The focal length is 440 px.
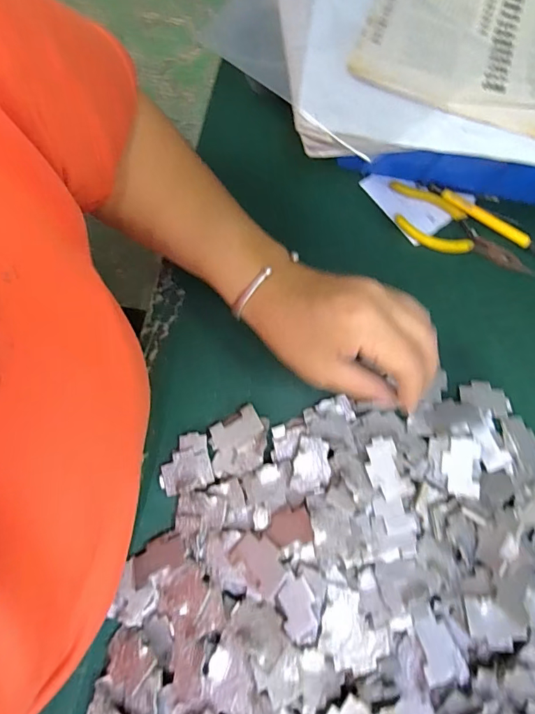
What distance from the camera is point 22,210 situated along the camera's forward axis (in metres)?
0.151

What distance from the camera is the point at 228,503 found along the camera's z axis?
1.056 feet

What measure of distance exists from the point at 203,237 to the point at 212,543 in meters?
0.199

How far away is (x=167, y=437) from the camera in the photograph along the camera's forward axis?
1.114ft

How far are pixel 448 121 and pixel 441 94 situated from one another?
22 millimetres

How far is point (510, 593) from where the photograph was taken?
0.302 metres

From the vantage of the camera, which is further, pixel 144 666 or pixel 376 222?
pixel 376 222

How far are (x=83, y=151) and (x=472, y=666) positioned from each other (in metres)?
0.370

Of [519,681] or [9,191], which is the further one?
[519,681]

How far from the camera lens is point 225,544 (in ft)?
1.047

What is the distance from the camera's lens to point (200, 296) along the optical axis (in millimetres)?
356

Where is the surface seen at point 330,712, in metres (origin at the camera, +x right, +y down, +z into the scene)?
(0.037, 0.188, 0.295)

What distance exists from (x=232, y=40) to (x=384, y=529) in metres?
0.386

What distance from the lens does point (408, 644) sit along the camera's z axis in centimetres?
31.6

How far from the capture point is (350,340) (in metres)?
0.246

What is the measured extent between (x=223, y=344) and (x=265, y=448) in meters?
0.083

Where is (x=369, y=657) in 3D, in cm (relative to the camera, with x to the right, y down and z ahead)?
(6.3, 16.8, 30.6)

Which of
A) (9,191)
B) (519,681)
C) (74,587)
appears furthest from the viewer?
(519,681)

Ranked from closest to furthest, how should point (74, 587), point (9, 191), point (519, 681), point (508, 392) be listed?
1. point (9, 191)
2. point (74, 587)
3. point (519, 681)
4. point (508, 392)

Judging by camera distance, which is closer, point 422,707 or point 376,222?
point 422,707

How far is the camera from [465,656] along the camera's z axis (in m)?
0.318

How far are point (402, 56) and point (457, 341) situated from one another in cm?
22.2

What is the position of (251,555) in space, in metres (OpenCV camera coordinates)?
(-0.008, 0.114, 0.310)
